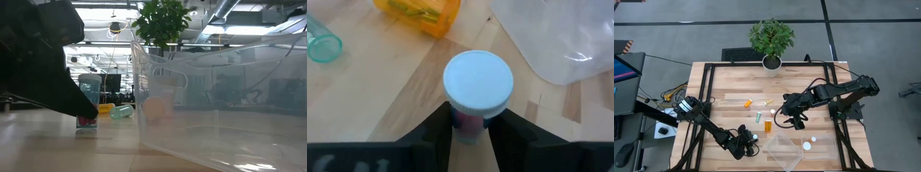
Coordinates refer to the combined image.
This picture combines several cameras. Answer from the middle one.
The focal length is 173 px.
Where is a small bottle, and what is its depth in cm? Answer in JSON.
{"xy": [478, 82], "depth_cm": 6.2}
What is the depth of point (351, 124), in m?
0.107
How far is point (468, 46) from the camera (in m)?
0.157
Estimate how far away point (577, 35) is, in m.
0.190
